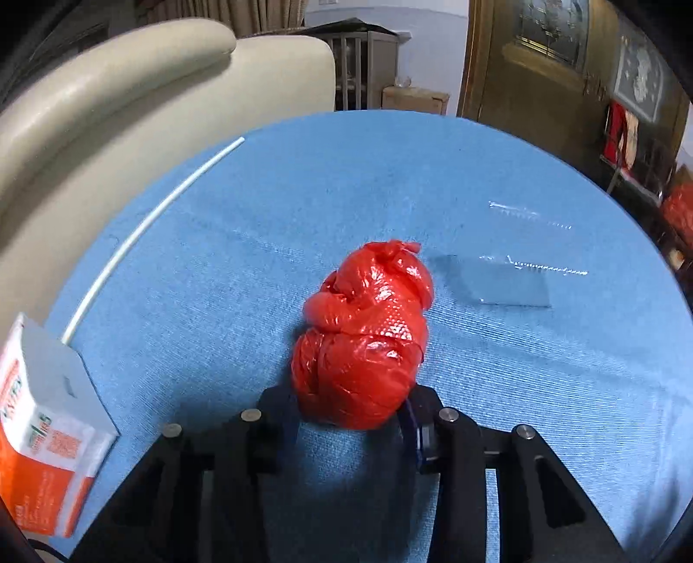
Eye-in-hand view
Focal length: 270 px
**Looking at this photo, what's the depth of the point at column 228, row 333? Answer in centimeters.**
15.2 cm

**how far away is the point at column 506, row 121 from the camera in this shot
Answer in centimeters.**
156.4 cm

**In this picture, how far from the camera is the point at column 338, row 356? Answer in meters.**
0.095 m

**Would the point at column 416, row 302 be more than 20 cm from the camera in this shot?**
Nope

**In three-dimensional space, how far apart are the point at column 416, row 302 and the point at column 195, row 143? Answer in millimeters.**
368 mm

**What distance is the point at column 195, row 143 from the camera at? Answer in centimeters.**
28.7 cm

